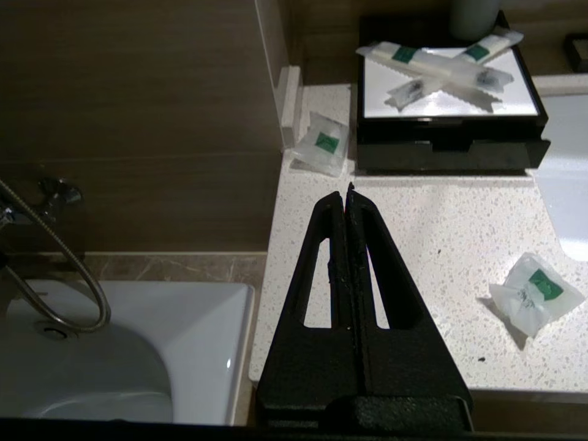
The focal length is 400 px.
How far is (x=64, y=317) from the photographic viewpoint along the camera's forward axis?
725mm

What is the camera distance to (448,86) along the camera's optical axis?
47.6 cm

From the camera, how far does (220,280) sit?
749 mm

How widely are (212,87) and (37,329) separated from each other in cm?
61.2

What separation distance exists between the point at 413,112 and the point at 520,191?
15.7 centimetres

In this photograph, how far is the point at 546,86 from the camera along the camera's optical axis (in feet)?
1.87

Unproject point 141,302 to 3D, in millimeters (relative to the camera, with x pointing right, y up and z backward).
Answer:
(-269, -146, -711)

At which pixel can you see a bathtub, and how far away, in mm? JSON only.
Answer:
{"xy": [71, 342], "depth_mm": 788}

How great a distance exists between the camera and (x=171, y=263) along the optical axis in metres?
0.79

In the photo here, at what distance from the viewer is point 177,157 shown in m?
0.58

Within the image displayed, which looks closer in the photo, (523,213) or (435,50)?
(523,213)

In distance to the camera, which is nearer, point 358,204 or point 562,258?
point 358,204

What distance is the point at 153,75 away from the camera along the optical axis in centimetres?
47.3

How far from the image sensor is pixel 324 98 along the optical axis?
618 millimetres

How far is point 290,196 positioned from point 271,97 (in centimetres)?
12.2

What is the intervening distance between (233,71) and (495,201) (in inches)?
13.32

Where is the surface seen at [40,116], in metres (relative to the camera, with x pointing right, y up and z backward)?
(-0.336, 0.138, -0.540)

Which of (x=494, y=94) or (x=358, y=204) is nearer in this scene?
(x=358, y=204)
